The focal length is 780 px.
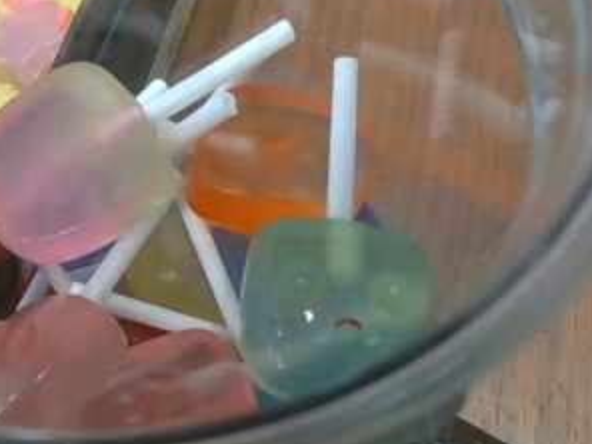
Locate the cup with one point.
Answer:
[575,257]

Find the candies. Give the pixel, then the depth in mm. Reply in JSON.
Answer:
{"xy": [71, 165], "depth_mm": 88}

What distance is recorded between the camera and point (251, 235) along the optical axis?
0.306ft

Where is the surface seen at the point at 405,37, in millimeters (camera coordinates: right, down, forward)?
(27, -46, 197)

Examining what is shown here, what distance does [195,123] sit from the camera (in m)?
0.095

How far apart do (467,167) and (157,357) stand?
0.113 meters

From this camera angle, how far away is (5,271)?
0.090m

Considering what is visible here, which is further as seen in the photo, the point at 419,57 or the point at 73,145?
the point at 419,57

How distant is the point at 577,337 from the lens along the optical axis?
16.4 centimetres

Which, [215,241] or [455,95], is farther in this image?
[455,95]

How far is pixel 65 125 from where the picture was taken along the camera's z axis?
90 mm

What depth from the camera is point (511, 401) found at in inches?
6.17

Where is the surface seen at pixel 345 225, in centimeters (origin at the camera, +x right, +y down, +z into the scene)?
(0.5, 0.0, 8.9)

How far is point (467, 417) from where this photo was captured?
15.4cm

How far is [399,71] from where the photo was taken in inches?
7.57

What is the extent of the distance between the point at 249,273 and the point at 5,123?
0.034 meters

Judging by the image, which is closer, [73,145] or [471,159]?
[73,145]

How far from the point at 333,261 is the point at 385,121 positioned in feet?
0.338

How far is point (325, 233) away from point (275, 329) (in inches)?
0.48
